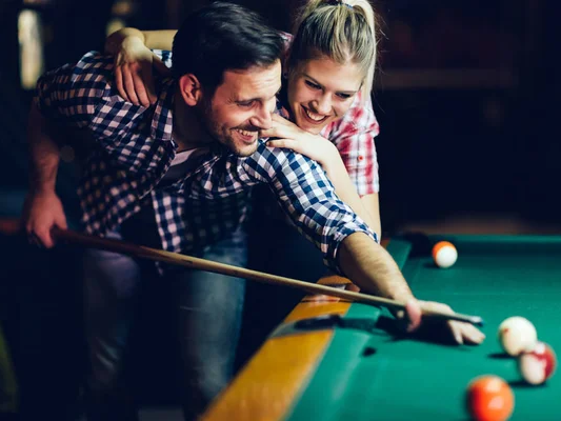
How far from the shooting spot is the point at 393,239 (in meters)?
2.73

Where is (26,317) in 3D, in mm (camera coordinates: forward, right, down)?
(3268, -973, 410)

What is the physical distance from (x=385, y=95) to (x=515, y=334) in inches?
232

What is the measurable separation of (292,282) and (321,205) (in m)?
0.22

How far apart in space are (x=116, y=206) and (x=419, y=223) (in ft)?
13.3

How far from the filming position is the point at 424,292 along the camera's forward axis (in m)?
2.13

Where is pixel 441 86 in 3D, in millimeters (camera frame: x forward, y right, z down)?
(7572, 1424, -1094)

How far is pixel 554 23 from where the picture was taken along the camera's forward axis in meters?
7.38

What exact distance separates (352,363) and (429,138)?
19.7 feet

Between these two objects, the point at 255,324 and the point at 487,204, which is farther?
the point at 487,204

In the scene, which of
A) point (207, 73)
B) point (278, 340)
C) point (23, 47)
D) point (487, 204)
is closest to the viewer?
point (278, 340)

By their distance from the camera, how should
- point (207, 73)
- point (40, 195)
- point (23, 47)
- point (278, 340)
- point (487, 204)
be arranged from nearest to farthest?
1. point (278, 340)
2. point (207, 73)
3. point (40, 195)
4. point (23, 47)
5. point (487, 204)

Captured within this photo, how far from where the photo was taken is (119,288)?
2.50 m

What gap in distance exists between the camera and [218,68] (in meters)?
2.14

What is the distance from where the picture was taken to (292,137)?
2217 mm

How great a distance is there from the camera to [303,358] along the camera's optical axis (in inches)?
58.6

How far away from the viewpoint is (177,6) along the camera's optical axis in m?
6.40

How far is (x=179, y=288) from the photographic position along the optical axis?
2.41m

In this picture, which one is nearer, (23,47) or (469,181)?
(23,47)

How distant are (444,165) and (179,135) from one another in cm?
524

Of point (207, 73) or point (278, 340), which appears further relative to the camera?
point (207, 73)

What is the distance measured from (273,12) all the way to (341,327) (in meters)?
5.54

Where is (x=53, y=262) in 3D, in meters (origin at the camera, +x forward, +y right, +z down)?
(3.28, -0.87, 0.20)
